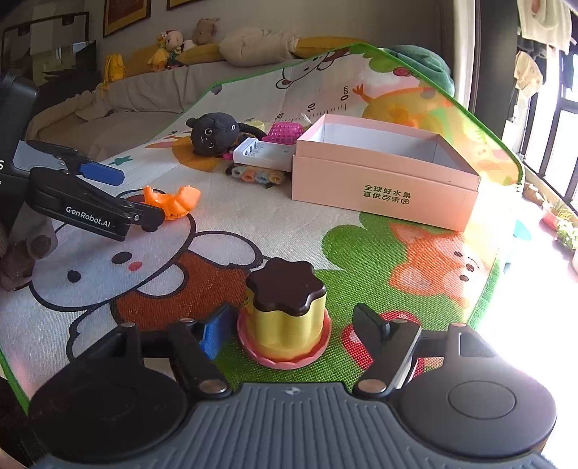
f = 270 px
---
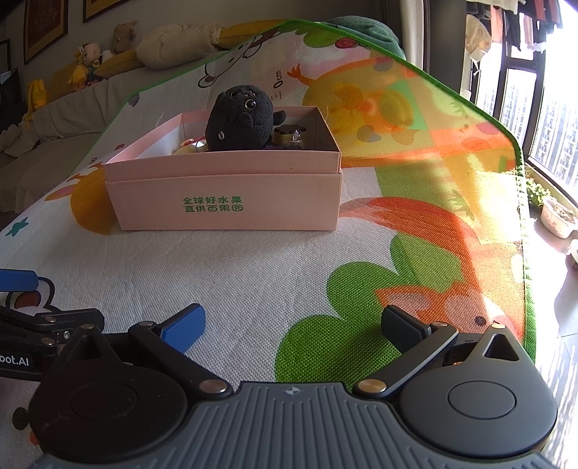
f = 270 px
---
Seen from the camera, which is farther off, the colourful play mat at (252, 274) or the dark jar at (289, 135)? The dark jar
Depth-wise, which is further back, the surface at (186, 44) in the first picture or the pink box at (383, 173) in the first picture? The surface at (186, 44) in the first picture
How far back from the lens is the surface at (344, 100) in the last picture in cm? 39.3 cm
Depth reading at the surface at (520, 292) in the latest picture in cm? 15.5 cm
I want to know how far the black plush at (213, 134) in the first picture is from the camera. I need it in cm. 36.8 cm
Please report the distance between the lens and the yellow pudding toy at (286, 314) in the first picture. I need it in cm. 10.5 cm
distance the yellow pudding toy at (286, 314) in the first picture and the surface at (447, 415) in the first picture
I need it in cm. 7.3 cm
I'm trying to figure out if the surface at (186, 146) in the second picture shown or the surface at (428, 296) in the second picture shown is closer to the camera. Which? The surface at (428, 296) in the second picture shown
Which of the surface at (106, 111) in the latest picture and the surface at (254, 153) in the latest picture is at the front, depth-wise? The surface at (254, 153) in the latest picture
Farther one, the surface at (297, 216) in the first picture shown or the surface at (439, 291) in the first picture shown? The surface at (297, 216) in the first picture shown
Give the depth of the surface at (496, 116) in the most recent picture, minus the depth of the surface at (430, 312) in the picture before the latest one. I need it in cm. 190.8 cm
